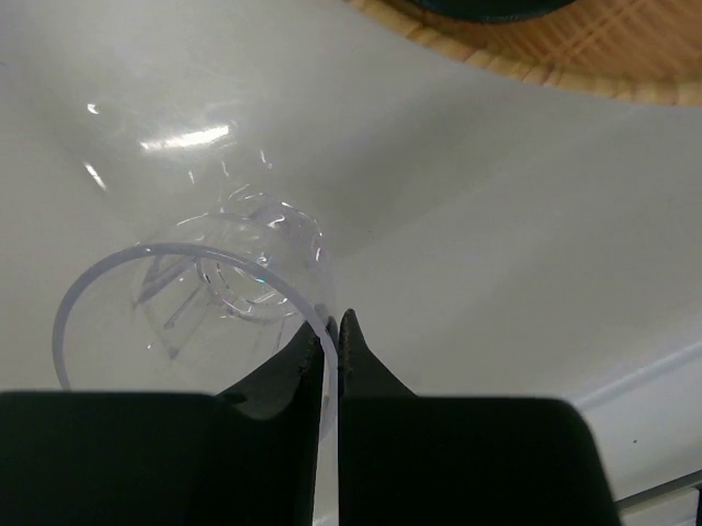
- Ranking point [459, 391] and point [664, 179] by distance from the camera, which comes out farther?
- point [459, 391]
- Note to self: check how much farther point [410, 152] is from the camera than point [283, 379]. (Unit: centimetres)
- 13.8 centimeters
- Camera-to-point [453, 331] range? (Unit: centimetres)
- 27.8 centimeters
